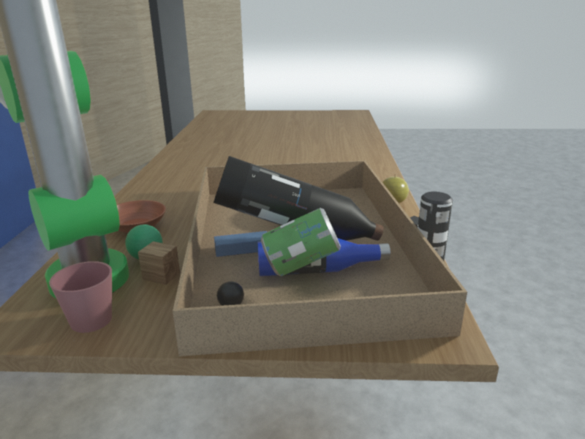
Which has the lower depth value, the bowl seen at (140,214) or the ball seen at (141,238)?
ball

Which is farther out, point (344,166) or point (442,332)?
point (344,166)

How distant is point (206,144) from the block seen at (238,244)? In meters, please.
0.810

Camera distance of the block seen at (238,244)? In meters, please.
0.895

